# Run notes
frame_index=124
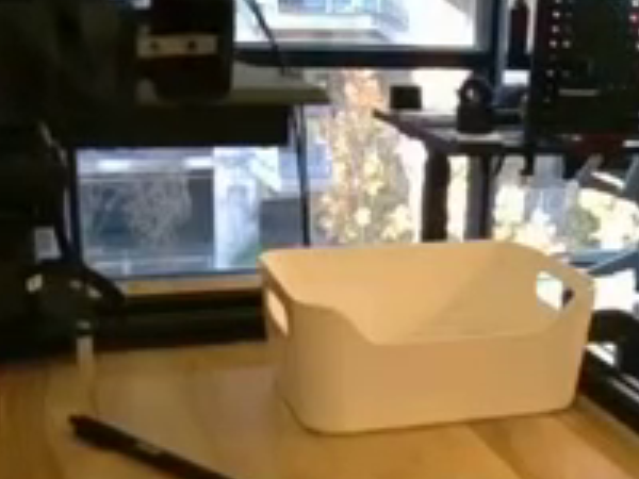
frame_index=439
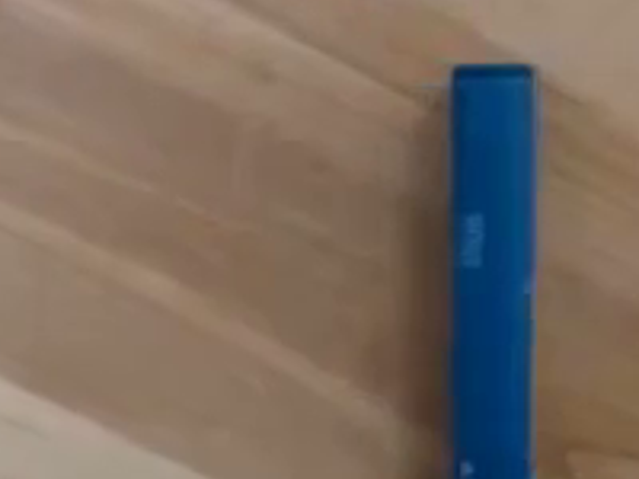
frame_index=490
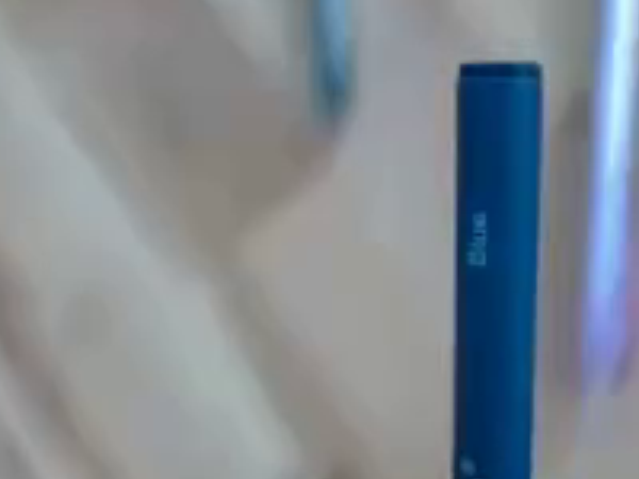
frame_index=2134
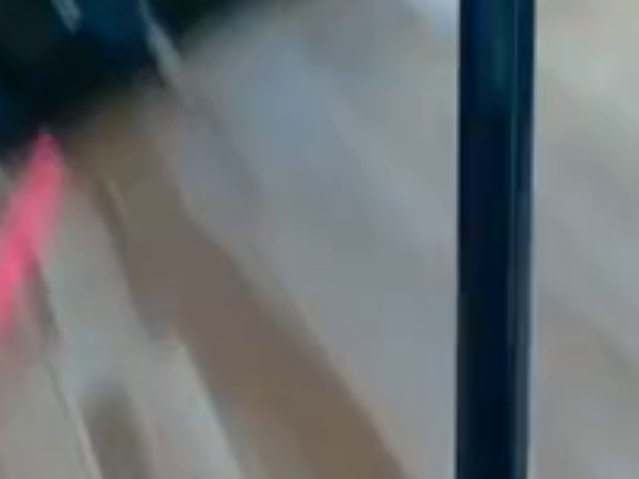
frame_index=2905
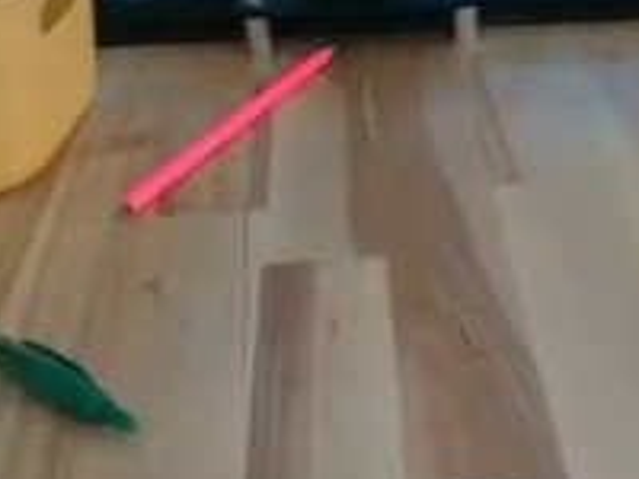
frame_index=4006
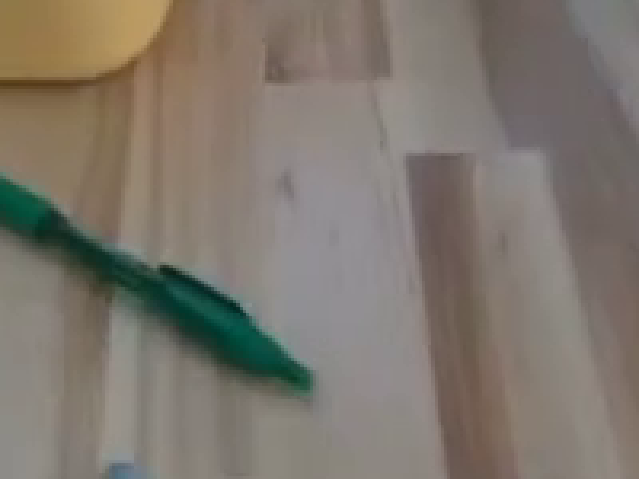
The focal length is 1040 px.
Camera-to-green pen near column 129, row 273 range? 297 mm
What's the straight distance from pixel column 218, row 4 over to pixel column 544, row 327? 182 mm
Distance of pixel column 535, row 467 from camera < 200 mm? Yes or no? no
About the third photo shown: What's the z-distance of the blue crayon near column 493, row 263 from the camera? 94 mm
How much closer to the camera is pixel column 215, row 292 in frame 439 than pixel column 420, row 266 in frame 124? 667 mm
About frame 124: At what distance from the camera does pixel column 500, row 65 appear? 3777 mm
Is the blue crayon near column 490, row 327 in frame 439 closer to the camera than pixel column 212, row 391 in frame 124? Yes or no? yes
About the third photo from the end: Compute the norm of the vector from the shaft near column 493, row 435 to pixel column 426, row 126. 328 mm
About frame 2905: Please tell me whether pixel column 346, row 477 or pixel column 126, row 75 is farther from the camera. pixel column 126, row 75
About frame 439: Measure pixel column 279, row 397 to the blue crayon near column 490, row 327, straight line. 23 mm
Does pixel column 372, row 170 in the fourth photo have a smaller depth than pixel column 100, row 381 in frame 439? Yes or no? no
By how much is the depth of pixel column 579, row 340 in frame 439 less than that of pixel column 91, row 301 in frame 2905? 262 mm
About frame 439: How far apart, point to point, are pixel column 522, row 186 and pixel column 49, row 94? 45 mm
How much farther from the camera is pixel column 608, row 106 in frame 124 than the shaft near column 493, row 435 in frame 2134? 2403 mm
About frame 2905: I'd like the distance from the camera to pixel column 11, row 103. 410 mm
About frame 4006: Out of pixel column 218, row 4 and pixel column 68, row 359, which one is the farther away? pixel column 218, row 4
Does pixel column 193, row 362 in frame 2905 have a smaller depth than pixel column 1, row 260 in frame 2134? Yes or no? yes
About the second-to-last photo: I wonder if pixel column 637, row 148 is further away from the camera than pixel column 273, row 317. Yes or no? yes
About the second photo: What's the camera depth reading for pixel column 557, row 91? 96 mm
